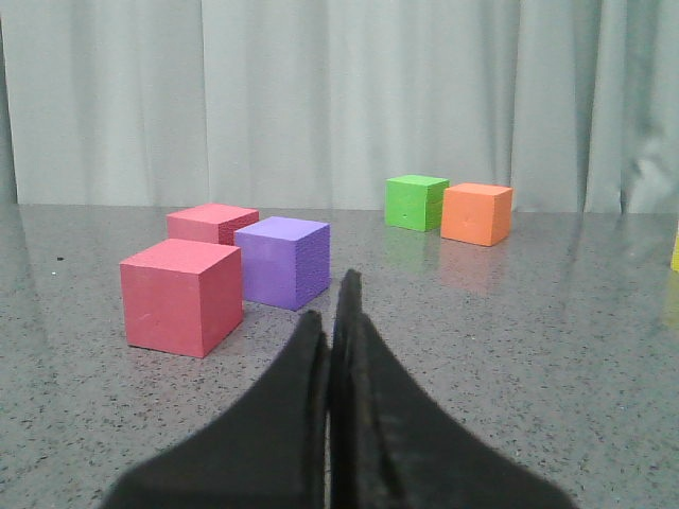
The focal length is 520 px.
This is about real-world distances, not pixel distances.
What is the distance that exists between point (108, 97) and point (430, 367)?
0.625 metres

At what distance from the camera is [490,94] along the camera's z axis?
2.385 feet

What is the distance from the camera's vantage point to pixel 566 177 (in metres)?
0.747

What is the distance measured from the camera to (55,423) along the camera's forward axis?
281 mm

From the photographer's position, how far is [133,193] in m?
0.780

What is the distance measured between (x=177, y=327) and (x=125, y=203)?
49.8 cm

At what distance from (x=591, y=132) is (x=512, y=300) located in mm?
400

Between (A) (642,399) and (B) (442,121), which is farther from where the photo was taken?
(B) (442,121)

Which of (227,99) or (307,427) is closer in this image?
(307,427)

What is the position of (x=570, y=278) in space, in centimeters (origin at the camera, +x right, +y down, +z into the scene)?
(21.9, 4.5, 49.8)

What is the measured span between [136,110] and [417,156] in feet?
1.335

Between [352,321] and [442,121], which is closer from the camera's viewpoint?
[352,321]

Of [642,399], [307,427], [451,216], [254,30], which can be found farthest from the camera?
[254,30]

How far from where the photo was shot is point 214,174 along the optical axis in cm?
76.1

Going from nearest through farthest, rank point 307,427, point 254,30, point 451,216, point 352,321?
point 307,427 → point 352,321 → point 451,216 → point 254,30

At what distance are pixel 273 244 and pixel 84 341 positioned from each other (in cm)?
15.1

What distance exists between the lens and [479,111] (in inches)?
28.70

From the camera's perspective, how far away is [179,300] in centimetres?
34.0

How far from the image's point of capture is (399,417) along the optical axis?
0.075 meters

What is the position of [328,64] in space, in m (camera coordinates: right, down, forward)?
(-0.017, -0.230, 0.720)

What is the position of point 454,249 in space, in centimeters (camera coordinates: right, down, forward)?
(12.8, 2.1, 58.4)

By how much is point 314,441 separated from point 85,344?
1.114ft

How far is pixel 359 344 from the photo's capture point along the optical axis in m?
0.101
